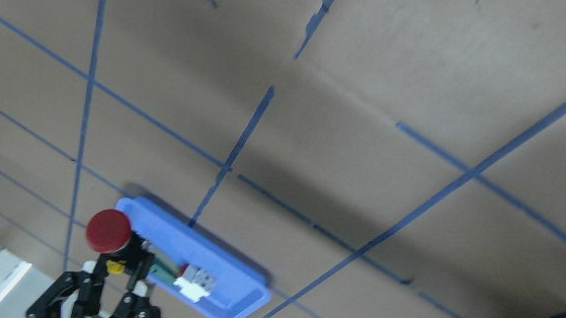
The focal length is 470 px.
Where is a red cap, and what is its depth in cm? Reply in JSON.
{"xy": [108, 233], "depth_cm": 47.8}
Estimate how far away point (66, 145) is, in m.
0.86
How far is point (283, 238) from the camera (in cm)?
76.7
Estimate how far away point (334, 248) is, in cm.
72.7
